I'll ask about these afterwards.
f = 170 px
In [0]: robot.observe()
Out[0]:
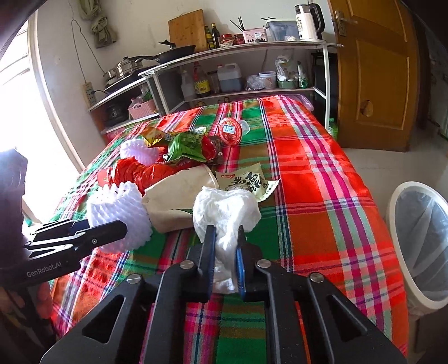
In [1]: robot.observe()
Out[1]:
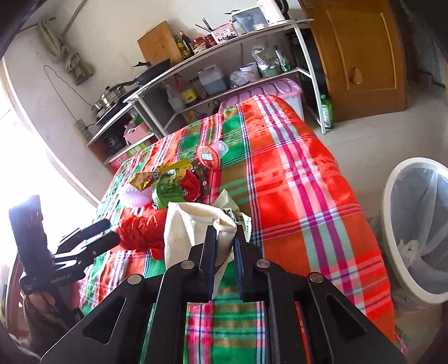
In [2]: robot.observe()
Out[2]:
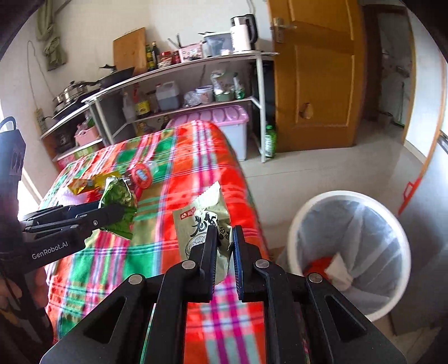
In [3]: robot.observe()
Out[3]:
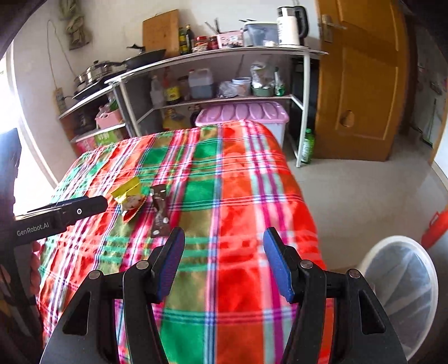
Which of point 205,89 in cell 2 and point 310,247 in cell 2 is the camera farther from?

Point 205,89 in cell 2, I'd say.

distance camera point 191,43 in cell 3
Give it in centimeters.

Estimated at 85.3 cm.

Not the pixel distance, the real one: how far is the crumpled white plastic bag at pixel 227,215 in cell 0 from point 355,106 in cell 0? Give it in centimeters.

Estimated: 123.3 cm.

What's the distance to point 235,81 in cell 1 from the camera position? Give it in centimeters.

It's about 103.1 cm away.

